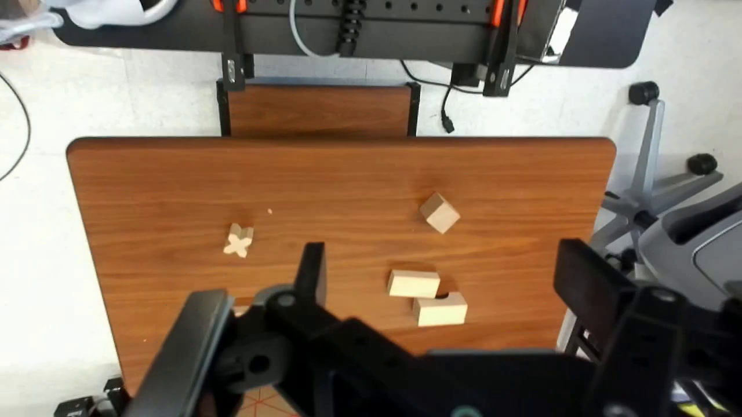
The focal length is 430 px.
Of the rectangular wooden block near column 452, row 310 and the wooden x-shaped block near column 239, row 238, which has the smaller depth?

The wooden x-shaped block

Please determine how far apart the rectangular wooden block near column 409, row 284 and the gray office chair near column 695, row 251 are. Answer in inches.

About 25.4 inches

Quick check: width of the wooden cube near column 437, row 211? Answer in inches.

About 1.6 inches

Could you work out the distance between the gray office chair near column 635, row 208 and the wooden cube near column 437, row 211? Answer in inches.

About 42.6 inches

